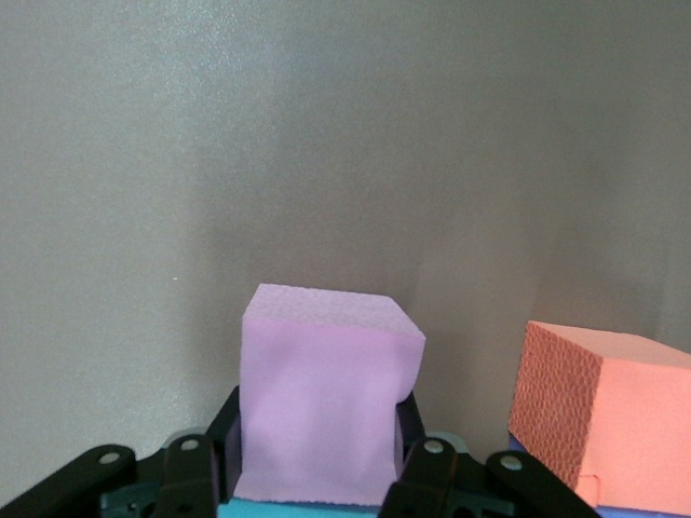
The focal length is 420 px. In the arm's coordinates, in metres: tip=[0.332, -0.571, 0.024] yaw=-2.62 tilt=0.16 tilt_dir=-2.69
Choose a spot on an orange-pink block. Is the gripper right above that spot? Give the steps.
Orange-pink block: at (605, 416)
Going straight down, the gripper lands at: (322, 421)
Gap right in the image ≈ 0.106 m
Gap up in the image ≈ 0.004 m
Image right, in the arm's axes = (cos(yaw), sin(yaw)) = (cos(-2.62), sin(-2.62)) = (-0.867, -0.498)
Image up, in the arm's axes = (-sin(yaw), cos(yaw)) = (0.498, -0.867)
Move = gap right · image right + gap up · image up = 0.106 · (-0.867, -0.498) + 0.004 · (0.498, -0.867) = (-0.090, -0.056) m
Goal = tip + move = (0.332, -0.571) + (-0.090, -0.056) = (0.242, -0.627) m
Distance to move = √((-0.090)² + (-0.056)²) = 0.106 m
Lined up (within 0.02 m)? 0.106 ≥ 0.02, so no
